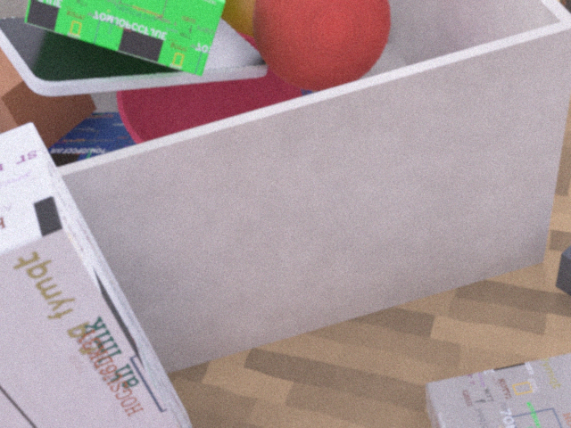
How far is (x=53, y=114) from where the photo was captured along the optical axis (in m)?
0.476

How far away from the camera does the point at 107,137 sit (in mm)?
483

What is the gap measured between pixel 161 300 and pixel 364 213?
11.8cm

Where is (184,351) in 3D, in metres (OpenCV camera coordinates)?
(-0.060, 0.081, 0.429)

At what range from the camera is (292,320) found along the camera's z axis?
0.433 m

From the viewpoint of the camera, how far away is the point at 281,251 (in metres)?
0.388

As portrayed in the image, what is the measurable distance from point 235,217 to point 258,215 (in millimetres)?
11

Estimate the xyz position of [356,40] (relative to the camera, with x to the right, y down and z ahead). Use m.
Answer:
(0.038, -0.094, 0.396)

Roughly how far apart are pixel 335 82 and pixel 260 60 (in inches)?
2.02

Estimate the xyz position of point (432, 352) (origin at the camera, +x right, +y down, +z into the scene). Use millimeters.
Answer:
(84, 80, 423)

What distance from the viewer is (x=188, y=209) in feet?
1.147

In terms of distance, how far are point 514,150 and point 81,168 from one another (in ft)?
0.704

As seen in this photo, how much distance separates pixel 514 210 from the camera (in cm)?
41.1

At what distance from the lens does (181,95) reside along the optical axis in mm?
474

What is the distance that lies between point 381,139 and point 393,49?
292 mm

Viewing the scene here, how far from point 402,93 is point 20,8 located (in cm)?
32.4

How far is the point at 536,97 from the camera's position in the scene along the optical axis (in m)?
0.354

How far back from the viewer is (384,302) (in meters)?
0.443
